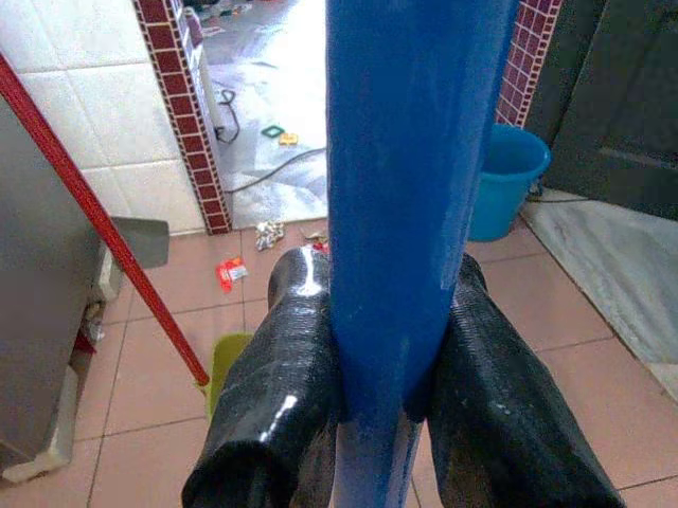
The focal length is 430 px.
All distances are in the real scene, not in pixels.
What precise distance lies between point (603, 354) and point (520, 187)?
1.396 feet

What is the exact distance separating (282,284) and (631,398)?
1.050 metres

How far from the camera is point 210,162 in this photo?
1101 mm

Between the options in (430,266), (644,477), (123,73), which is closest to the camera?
(430,266)

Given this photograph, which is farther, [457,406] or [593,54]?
[593,54]

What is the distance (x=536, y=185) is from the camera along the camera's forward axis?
1364 mm

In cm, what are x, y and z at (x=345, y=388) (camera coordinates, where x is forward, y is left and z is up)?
(7.2, -0.1, -2.2)

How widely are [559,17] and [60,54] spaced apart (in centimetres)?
112.9

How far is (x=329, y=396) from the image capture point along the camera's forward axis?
0.196ft

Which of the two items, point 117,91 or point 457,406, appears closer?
point 457,406

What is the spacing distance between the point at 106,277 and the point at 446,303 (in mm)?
1175

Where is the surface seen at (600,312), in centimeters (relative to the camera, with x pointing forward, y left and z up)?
(102.8, -62.2, -13.9)

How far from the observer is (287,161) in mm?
1499

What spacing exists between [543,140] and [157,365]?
120.2 centimetres

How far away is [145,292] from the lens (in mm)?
622

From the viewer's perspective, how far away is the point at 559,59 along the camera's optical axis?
1.094 metres

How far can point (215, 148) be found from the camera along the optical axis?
120.2 cm

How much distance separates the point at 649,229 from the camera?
4.024 feet

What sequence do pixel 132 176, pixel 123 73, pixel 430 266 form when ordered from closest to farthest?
pixel 430 266 < pixel 123 73 < pixel 132 176

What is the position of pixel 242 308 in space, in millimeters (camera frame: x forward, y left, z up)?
(1052, 244, -132)

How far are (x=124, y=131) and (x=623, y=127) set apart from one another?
1.287 m

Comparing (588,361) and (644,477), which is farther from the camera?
(588,361)

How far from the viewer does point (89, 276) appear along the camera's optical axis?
103.0 centimetres
